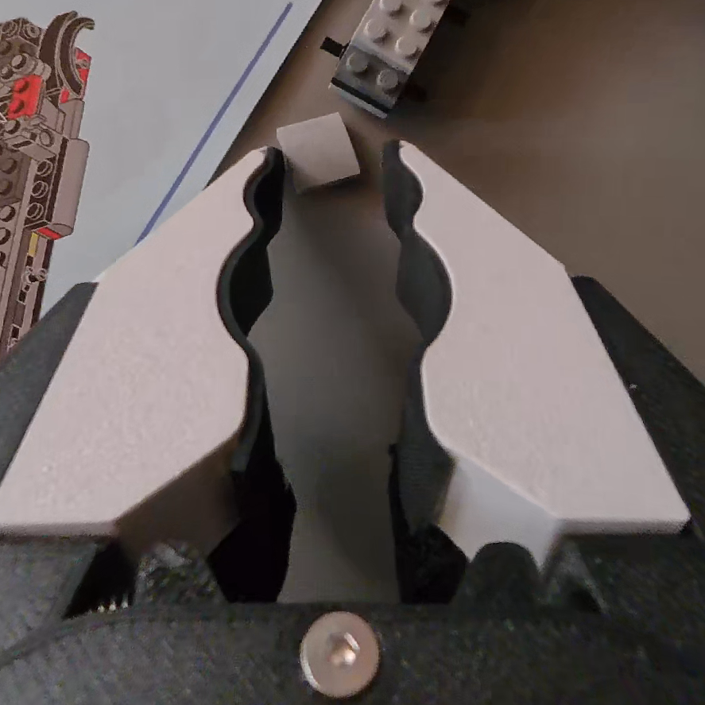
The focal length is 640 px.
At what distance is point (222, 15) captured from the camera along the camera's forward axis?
0.14 meters

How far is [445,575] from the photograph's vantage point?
0.15 m

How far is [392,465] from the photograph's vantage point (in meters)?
0.15

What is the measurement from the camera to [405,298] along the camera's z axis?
114 millimetres

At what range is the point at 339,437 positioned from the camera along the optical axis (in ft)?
0.50

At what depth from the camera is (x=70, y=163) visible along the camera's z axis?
0.454 ft

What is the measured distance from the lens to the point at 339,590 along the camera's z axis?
0.498 feet
